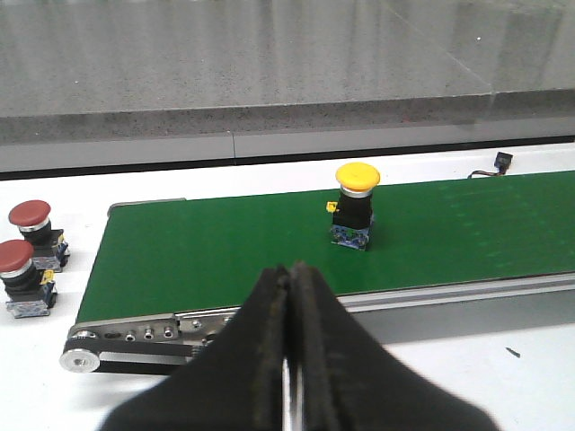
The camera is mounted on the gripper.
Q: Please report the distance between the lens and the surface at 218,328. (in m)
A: Estimated at 0.358m.
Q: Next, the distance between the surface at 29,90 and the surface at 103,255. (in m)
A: It's about 0.371m.
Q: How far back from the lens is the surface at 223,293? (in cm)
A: 36.4cm from the camera.
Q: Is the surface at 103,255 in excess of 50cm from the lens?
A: nope
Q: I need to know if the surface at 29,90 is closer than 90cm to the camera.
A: yep
